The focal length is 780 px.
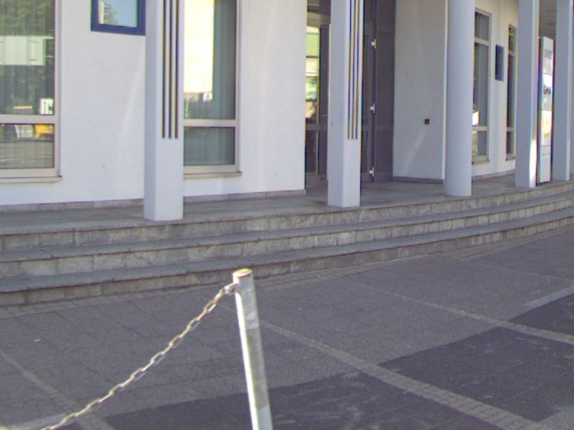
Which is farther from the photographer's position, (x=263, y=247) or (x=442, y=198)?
(x=442, y=198)

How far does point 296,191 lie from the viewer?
33.7 ft

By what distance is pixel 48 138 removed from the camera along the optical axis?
838 cm

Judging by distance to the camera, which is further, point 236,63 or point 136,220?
point 236,63

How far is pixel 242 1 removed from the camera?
9.49 m

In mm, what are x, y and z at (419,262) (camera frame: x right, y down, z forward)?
(1414, 477, 8311)

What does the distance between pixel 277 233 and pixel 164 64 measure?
1.93 metres

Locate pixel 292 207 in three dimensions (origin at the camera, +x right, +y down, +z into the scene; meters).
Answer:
(0.07, -0.08, 8.47)

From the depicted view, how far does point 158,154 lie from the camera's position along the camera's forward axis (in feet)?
24.5

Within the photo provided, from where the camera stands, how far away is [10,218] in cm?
753

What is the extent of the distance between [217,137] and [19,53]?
100 inches

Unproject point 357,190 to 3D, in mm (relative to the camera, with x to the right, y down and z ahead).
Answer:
(973, -326, 10734)

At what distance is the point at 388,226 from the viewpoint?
8869mm

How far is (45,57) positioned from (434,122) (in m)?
6.95

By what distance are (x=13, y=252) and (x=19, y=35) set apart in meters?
2.69

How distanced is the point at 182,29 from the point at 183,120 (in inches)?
70.3

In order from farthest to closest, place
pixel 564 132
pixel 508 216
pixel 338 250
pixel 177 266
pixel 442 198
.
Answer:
pixel 564 132
pixel 508 216
pixel 442 198
pixel 338 250
pixel 177 266

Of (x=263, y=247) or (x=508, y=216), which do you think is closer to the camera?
(x=263, y=247)

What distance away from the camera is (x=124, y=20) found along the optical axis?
28.5 ft

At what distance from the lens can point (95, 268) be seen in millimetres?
6738

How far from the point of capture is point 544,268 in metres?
8.21

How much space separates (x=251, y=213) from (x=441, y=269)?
2.01 m

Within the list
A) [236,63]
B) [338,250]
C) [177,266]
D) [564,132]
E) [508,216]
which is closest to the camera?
[177,266]
